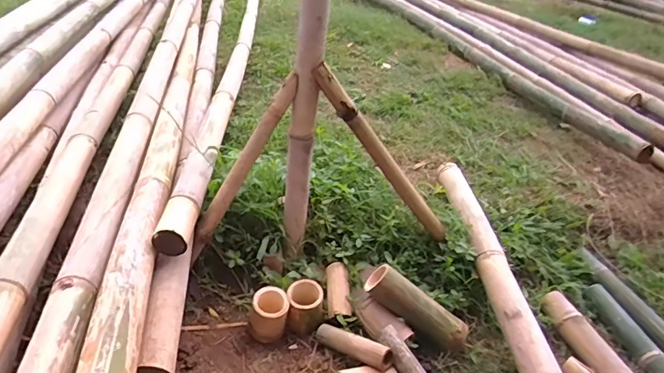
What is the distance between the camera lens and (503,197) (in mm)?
1357

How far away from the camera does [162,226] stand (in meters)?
0.883

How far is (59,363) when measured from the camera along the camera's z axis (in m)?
0.648

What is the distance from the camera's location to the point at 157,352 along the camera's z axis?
0.733 meters

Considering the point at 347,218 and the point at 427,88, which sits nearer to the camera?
the point at 347,218

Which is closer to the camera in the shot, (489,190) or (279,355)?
(279,355)

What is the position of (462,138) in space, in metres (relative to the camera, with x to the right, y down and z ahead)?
(0.489, -0.179, 1.662)

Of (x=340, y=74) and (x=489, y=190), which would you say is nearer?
(x=489, y=190)

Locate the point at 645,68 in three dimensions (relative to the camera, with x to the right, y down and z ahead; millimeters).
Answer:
(1330, -503, 1883)

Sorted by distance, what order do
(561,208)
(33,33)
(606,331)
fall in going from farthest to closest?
(33,33) → (561,208) → (606,331)

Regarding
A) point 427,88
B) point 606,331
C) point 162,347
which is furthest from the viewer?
point 427,88

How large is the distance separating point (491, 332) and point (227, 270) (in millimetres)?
661

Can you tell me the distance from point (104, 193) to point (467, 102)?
148.9cm

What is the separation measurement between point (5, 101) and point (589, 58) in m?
2.475

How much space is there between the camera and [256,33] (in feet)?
7.591

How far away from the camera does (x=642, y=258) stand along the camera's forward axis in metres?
1.238

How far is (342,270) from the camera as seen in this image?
1082 mm

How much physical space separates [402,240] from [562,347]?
43.7 centimetres

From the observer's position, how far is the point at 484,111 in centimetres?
188.6

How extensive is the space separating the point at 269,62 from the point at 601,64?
1.625 m

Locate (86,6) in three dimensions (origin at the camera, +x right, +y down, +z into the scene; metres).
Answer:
(-1.014, -0.745, 1.849)

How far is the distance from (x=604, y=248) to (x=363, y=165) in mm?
731

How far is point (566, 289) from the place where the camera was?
114.2cm
